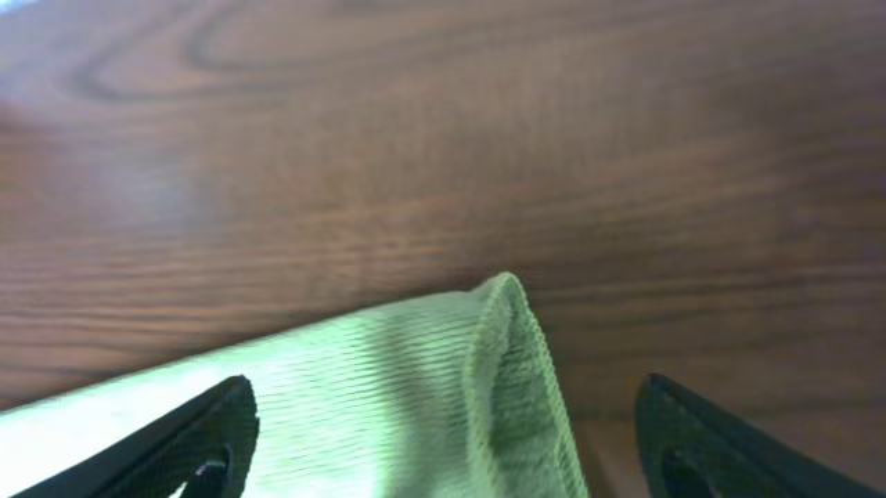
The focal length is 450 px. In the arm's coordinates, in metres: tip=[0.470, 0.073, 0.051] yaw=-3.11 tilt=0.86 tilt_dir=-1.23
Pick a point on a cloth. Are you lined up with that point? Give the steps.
Cloth: pixel (407, 392)
Where the gripper would land if lowered straight down: (482, 416)
Offset right in the picture ≈ -0.023 m
Offset up in the picture ≈ 0.007 m
Picture right, in the arm's axes = (cos(yaw), sin(yaw)) = (cos(-3.11), sin(-3.11)) = (-1.000, -0.032)
Picture up, in the arm's axes = (-sin(yaw), cos(yaw)) = (0.032, -1.000)
Move = offset right × picture right + offset up × picture up = -0.023 × (-1.000, -0.032) + 0.007 × (0.032, -1.000) = (0.023, -0.006) m
Goal = tip + move = (0.470, 0.073) + (0.023, -0.006) = (0.493, 0.067) m
Distance to move = √(0.023² + (-0.006)²) = 0.024 m
Lined up (within 0.02 m)? 0.024 ≥ 0.02, so no
